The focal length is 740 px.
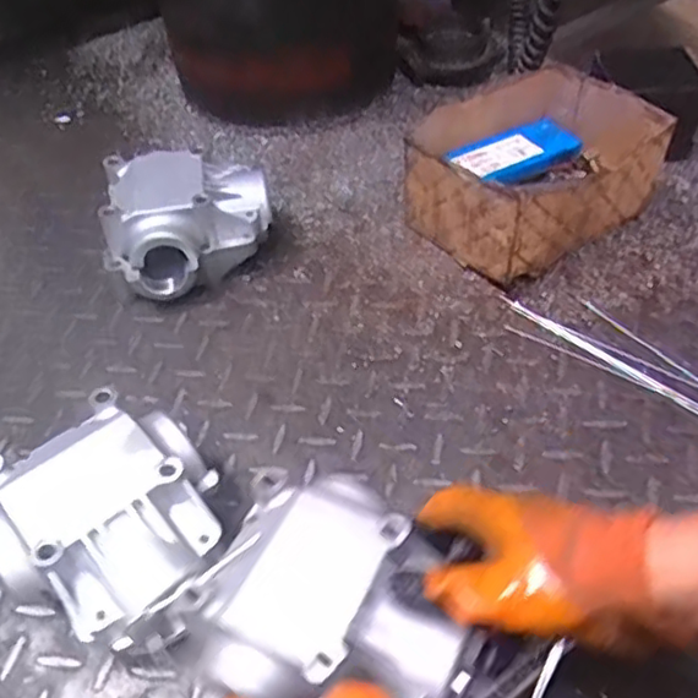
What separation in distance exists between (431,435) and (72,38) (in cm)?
91.2

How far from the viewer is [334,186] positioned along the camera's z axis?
78.0 cm

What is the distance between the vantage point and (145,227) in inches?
25.19

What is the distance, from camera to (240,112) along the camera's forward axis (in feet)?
2.816

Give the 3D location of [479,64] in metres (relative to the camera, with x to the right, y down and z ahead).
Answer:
(0.159, -0.348, 0.906)

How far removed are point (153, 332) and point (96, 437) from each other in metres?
0.190

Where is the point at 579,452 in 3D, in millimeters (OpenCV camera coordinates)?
(168, 75, 540)

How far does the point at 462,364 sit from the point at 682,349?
17.9 centimetres

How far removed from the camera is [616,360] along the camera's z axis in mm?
597

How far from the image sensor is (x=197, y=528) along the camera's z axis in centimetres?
44.9

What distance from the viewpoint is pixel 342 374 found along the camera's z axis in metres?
0.610

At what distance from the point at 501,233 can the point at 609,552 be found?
0.328 meters

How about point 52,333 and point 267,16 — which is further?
point 267,16

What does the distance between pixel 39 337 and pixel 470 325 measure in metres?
0.379

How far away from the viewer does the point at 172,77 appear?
3.155 feet

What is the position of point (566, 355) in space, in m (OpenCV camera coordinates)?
(0.177, 0.005, 0.602)

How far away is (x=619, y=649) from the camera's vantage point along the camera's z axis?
0.349 metres

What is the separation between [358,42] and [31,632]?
26.06 inches

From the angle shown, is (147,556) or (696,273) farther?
(696,273)

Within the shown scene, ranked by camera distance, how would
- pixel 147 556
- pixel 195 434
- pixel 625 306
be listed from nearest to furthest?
pixel 147 556
pixel 195 434
pixel 625 306

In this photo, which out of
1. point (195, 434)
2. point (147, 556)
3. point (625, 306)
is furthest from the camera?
point (625, 306)

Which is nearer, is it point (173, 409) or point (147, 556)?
point (147, 556)

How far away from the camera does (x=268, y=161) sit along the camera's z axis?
0.821 metres
